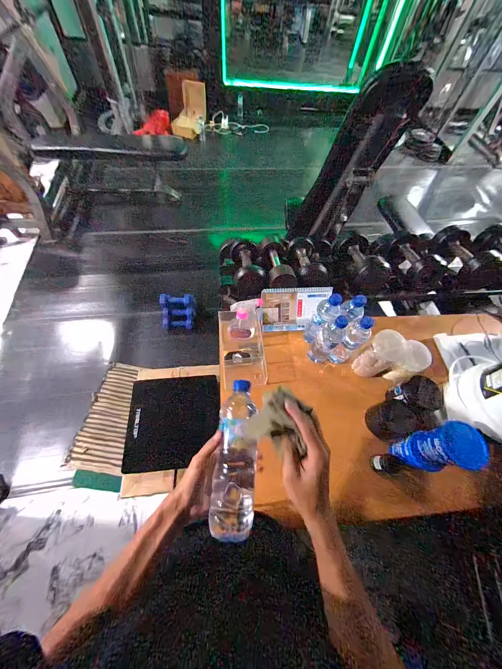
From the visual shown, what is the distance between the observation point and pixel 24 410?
5.103 ft

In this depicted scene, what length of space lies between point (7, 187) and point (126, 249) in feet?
3.363

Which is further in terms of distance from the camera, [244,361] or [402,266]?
[402,266]

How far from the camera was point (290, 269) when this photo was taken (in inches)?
33.56

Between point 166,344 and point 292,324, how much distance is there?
132.5 cm

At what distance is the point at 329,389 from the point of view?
791 millimetres

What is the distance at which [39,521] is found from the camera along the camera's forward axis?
1250 millimetres

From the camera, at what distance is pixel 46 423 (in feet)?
5.058

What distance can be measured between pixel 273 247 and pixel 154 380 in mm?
640

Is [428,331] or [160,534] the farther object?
[428,331]

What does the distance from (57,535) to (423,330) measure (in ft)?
6.461

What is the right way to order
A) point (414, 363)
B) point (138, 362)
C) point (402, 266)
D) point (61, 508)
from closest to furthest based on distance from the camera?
point (414, 363), point (402, 266), point (61, 508), point (138, 362)

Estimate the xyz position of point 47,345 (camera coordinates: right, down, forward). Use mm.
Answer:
(-1569, 82, 1882)

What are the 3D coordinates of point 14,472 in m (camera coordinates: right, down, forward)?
(-1.351, 0.787, 1.395)

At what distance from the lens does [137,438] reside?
2.343ft

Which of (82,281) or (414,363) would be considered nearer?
(414,363)

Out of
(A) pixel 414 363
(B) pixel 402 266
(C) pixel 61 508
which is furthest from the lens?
(C) pixel 61 508

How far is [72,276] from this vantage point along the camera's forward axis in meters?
2.124

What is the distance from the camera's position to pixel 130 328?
1898 mm

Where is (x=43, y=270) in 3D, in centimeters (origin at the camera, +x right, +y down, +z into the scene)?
(-174.3, -54.0, 205.8)

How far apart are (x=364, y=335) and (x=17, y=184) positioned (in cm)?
282.9

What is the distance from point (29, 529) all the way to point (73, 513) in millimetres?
196

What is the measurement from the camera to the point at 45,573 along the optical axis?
1.129 m
